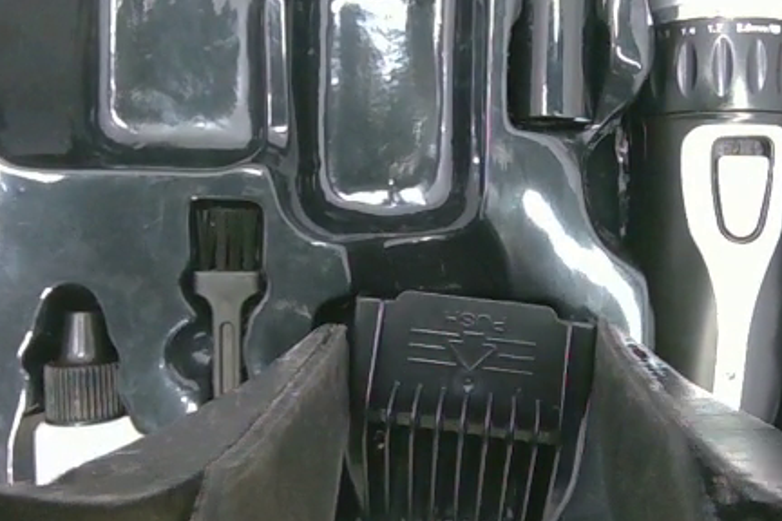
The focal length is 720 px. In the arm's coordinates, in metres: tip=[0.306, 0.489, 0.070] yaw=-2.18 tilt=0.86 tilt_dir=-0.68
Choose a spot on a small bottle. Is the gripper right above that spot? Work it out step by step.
Small bottle: at (87, 424)
Going straight down, the gripper lands at: (471, 339)
Error right in the picture: about -0.079 m
Error up in the picture: about -0.017 m
Picture right, in the arm's axes = (cos(yaw), sin(yaw)) = (cos(-2.18), sin(-2.18)) = (-0.572, -0.820)
Picture up, in the arm's axes = (-sin(yaw), cos(yaw)) = (0.820, -0.572)
Move = error right * picture right + error up * picture up = -0.079 * (-0.572, -0.820) + (-0.017) * (0.820, -0.572) = (0.031, 0.075) m
Goal = tip + move = (0.306, 0.489) + (0.031, 0.075) = (0.337, 0.564) m
Distance to move = sqrt(0.031^2 + 0.075^2) = 0.081 m
Lined up (within 0.02 m)? 0.081 >= 0.02, so no
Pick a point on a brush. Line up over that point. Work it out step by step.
Brush: at (228, 225)
Going straight down, the gripper lands at: (471, 339)
Error right in the picture: about -0.050 m
Error up in the picture: about 0.023 m
Picture right, in the arm's axes = (cos(yaw), sin(yaw)) = (cos(-2.18), sin(-2.18)) = (-0.572, -0.820)
Picture up, in the arm's axes = (-sin(yaw), cos(yaw)) = (0.820, -0.572)
Move = error right * picture right + error up * picture up = -0.050 * (-0.572, -0.820) + 0.023 * (0.820, -0.572) = (0.047, 0.028) m
Goal = tip + move = (0.306, 0.489) + (0.047, 0.028) = (0.353, 0.517) m
Distance to move = sqrt(0.047^2 + 0.028^2) = 0.055 m
Lined up already (within 0.02 m)? 0.055 >= 0.02, so no
